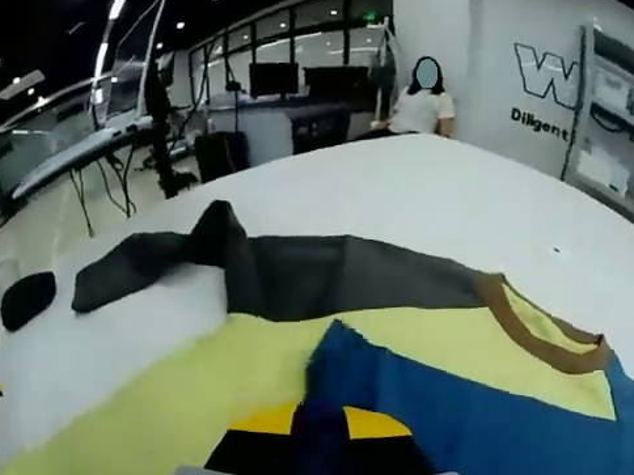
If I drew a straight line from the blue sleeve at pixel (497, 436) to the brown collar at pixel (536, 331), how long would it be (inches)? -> 3.7 in
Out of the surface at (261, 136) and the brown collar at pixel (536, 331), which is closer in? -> The brown collar at pixel (536, 331)
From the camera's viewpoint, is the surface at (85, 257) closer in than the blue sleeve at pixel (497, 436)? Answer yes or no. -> No
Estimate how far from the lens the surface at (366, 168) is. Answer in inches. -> 18.5 in
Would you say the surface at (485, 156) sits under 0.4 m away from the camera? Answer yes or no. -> No
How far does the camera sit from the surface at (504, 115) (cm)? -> 179.5 cm
